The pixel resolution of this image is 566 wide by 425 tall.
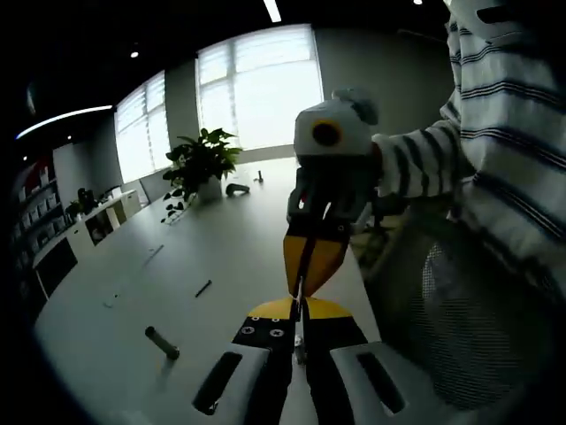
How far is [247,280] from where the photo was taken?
0.350 m

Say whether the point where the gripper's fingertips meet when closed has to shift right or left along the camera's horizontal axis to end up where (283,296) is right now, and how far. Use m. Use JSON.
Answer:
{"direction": "left", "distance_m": 0.025}

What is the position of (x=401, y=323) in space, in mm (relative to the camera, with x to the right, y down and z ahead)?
(154, 156, 212)

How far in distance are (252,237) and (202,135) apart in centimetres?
61.9

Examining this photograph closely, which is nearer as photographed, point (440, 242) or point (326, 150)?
point (326, 150)

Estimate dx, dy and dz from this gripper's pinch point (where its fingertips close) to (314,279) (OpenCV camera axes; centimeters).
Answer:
(1.0, -1.3, 1.7)

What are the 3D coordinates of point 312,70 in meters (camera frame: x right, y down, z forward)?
(0.218, -1.877, 1.872)

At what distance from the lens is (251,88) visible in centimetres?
200.9

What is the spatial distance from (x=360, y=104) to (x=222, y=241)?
47.4cm

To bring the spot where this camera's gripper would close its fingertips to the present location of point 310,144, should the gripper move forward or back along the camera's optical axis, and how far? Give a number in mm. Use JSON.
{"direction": "forward", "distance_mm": 49}

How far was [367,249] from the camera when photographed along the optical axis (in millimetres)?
1487

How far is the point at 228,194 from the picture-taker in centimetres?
89.8

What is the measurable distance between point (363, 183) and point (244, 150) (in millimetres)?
2491

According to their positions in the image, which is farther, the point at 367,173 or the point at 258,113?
the point at 258,113

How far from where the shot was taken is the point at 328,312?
0.093 meters

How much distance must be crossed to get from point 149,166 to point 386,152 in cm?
372.4

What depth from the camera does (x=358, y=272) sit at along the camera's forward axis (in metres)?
0.336

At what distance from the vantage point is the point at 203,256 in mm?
438

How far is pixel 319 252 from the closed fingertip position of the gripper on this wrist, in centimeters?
4.2

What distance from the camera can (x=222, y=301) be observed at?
300mm

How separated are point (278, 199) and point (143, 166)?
3.424m

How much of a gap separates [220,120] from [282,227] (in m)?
2.377

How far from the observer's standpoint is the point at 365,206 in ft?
0.507

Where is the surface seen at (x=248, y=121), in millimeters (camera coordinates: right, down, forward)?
(-619, -1261, 2217)

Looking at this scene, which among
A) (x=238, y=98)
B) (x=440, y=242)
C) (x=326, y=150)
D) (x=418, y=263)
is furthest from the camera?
(x=238, y=98)

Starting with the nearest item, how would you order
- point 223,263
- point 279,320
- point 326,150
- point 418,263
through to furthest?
1. point 279,320
2. point 326,150
3. point 418,263
4. point 223,263

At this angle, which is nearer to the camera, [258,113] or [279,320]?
[279,320]
